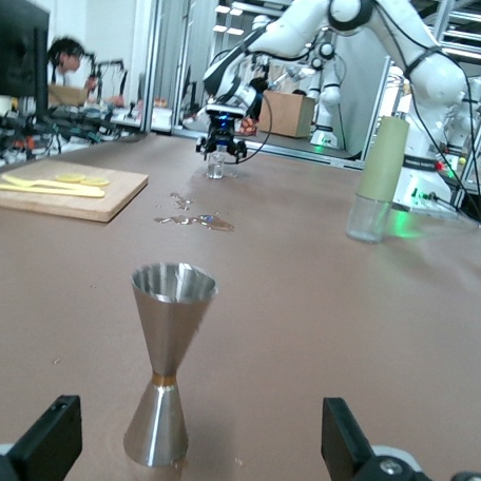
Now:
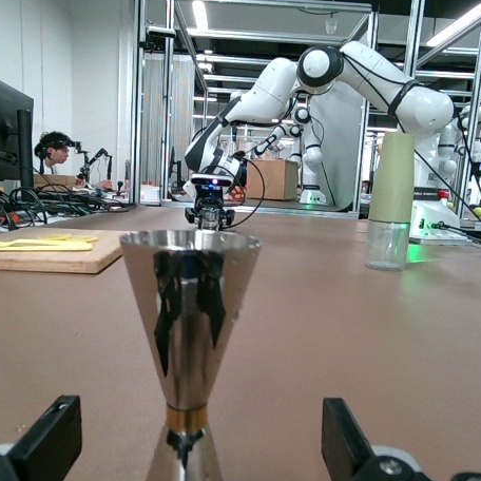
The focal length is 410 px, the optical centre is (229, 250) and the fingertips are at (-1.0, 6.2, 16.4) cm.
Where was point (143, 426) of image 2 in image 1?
[138, 368]
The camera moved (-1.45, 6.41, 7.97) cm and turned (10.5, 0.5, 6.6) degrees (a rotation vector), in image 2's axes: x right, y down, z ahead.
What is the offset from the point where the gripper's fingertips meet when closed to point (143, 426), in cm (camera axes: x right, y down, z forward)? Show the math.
Same point in image 1: (138, 368)
Lens distortion: small
Corrected for the turn = (138, 368) rotated by (-10.5, -0.5, -6.6) degrees = (147, 466)
Disparity in y = 466 - 426 = 40 px
Pixels from centre = 466 - 250 = 216 px
Depth = (focal length * move down - pixels from centre * move ahead) / disparity = (410 * 6.41 - 216 * 7.97) / 40 = (2628.1 - 1721.52) / 40 = 906.58 / 40 = 22.7 cm
Right of the camera = (x - centre x) * depth / focal length = (143 - 229) * 22.7 / 410 = -4.8 cm
Down from the camera = (y - centre y) * depth / focal length = (426 - 250) * 22.7 / 410 = 9.7 cm
From the fingertips = (right, down, depth) - fingertips = (-4.8, 9.7, 22.7) - (-1.0, 6.2, 16.4) = (-3.8, 3.5, 6.3) cm
Between the fingers? no
